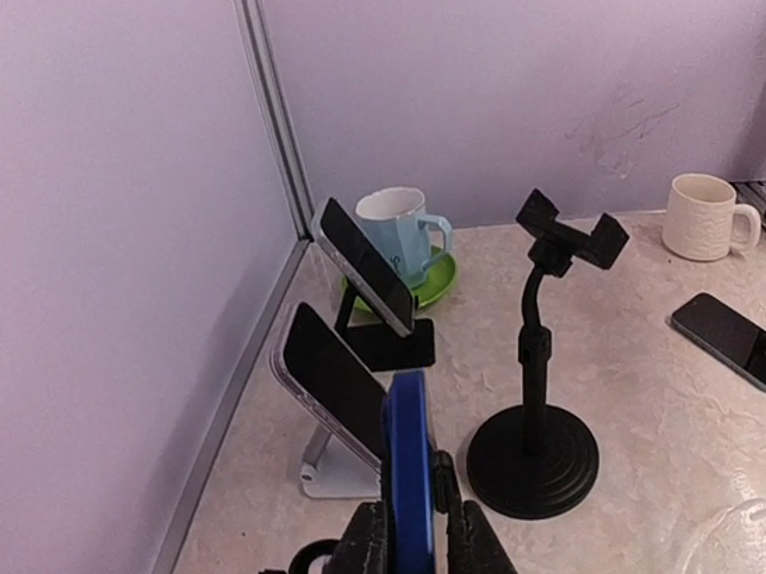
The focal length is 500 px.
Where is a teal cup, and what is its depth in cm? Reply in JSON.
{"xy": [392, 217], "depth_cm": 60.1}
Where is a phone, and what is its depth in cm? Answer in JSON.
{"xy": [705, 319], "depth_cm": 47.6}
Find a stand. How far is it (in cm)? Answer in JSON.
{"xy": [532, 457], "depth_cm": 38.0}
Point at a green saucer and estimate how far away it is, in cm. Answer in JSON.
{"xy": [443, 273], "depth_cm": 62.6}
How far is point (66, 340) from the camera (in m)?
0.315
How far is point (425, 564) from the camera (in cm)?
6.7
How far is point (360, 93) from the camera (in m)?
0.713
